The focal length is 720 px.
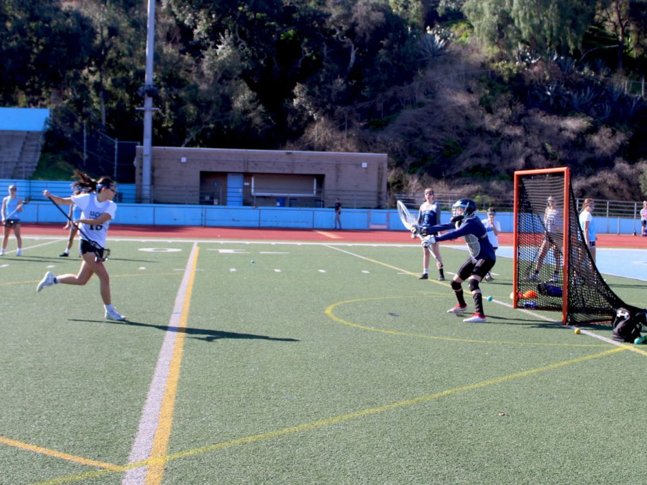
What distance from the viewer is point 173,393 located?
5.96 metres

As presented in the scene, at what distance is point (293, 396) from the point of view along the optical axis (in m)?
5.96

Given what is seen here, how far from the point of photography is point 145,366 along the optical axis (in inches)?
271

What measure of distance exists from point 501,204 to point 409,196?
6.78 metres

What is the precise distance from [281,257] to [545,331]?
11.4 m

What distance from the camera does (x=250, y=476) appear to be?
428 cm

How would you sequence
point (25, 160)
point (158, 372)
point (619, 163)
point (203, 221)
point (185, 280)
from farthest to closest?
point (619, 163) > point (25, 160) > point (203, 221) > point (185, 280) > point (158, 372)

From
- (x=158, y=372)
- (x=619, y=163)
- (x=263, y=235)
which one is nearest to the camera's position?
(x=158, y=372)

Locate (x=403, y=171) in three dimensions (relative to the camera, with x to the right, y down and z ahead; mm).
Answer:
(6119, -5465, 55039)

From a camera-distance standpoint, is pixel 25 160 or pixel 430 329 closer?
pixel 430 329

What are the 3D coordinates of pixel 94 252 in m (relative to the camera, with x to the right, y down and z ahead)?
(-2.94, 0.13, 9.33)

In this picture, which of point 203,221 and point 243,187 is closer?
point 203,221

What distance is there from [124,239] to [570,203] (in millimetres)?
19509

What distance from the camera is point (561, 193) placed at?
35.4 ft

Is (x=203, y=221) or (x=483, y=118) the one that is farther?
(x=483, y=118)

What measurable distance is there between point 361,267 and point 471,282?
743cm

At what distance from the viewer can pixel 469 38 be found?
64.5 m

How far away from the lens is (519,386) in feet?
21.0

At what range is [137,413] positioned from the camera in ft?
17.8

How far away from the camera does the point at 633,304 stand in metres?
12.1

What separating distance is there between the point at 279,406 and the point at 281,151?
4155 cm

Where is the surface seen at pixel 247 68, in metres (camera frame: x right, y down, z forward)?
(-6.11, -14.02, 58.22)

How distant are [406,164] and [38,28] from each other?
28015 millimetres
